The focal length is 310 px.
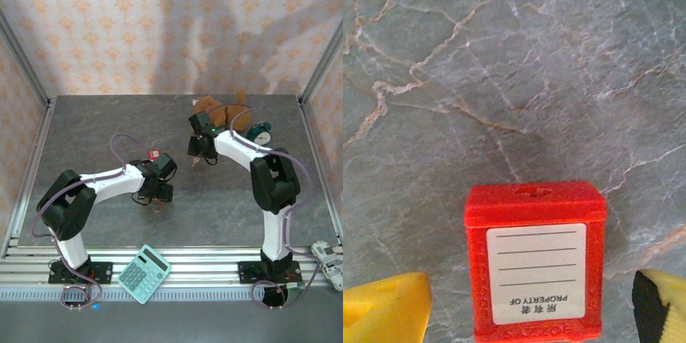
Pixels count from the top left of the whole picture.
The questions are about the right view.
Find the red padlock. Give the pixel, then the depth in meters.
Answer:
(536, 262), 0.085 meters

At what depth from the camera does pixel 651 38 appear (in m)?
0.091

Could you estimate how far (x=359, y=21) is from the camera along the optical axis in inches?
3.44

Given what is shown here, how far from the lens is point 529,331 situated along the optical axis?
0.294 feet

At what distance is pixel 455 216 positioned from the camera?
10.2cm

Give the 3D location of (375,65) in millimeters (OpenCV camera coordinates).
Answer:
(-40, -31, 90)

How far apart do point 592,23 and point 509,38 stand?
25 millimetres

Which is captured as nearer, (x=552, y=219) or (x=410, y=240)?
(x=552, y=219)

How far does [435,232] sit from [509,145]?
0.125 feet

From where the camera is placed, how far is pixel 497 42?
0.090 meters

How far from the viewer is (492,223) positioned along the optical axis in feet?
0.267

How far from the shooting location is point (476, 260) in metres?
0.084

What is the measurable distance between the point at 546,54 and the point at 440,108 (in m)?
0.036

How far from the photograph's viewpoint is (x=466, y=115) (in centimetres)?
9.4

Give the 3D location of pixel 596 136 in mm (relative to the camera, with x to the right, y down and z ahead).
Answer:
(26, -11, 97)

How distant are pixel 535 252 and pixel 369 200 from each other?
0.184ft

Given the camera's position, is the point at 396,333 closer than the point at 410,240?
Yes
